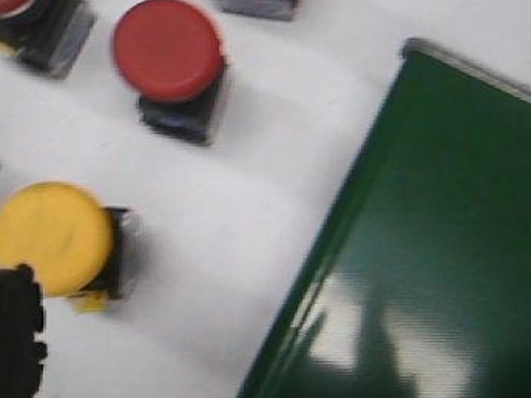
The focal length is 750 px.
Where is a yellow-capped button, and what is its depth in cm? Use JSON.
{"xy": [51, 225], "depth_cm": 24.6}
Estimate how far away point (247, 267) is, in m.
0.317
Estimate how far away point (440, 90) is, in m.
0.265
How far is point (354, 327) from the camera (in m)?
0.247
